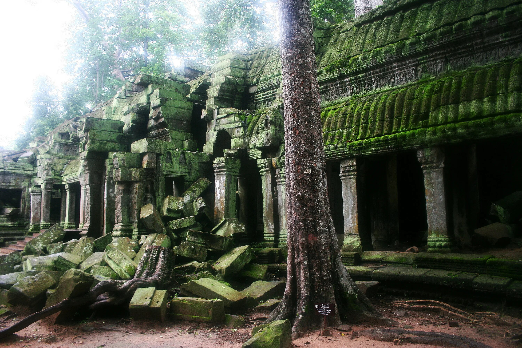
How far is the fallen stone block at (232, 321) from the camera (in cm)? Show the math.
Opposite edges: (224, 320), (245, 324)
True size ~ 26.5 cm
Apparent size = sqrt((245 - 224)**2 + (324 - 320)**2) = 21 px
Focal length ~ 370 px
Depth = focal length * true size / apparent size = 370 * 26.5 / 21 = 466.9 cm
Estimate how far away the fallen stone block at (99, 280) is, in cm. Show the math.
Opposite edges: (90, 288), (111, 279)
True size ~ 36.2 cm
Apparent size = sqrt((111 - 90)**2 + (288 - 279)**2) = 23 px
Depth = focal length * true size / apparent size = 370 * 36.2 / 23 = 582.3 cm
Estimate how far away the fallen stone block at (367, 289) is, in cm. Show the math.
Opposite edges: (355, 282), (380, 283)
True size ~ 35.6 cm
Apparent size = sqrt((380 - 355)**2 + (283 - 282)**2) = 25 px
Depth = focal length * true size / apparent size = 370 * 35.6 / 25 = 526.9 cm
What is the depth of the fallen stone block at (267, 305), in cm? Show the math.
Opposite edges: (258, 311), (280, 300)
True size ~ 33.7 cm
Apparent size = sqrt((280 - 258)**2 + (311 - 300)**2) = 25 px
Depth = focal length * true size / apparent size = 370 * 33.7 / 25 = 498.8 cm
